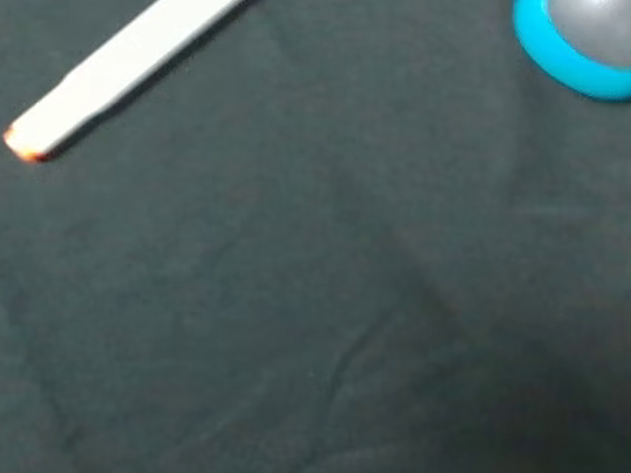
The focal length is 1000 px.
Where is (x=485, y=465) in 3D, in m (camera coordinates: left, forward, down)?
(-0.055, 0.340, 0.075)

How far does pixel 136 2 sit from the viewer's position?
34.1cm

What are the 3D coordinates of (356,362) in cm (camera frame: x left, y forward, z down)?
(-1.3, 34.0, 4.2)

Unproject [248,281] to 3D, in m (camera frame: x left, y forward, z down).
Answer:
(0.023, 0.340, 0.015)

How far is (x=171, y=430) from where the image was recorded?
34.1 cm

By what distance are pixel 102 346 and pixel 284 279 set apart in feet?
0.217

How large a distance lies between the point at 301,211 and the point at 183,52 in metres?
0.068

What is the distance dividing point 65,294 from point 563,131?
6.93 inches

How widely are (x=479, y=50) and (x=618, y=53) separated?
1.78 inches

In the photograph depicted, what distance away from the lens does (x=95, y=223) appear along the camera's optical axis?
34.1cm

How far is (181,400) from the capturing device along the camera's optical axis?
34.1cm

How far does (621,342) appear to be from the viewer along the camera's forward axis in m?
0.339

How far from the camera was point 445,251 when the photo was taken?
13.37 inches

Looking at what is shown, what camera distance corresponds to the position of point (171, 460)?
1.118 ft

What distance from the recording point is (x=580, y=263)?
13.36 inches

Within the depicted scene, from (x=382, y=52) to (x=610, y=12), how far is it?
0.073 metres

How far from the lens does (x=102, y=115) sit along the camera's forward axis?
0.341m
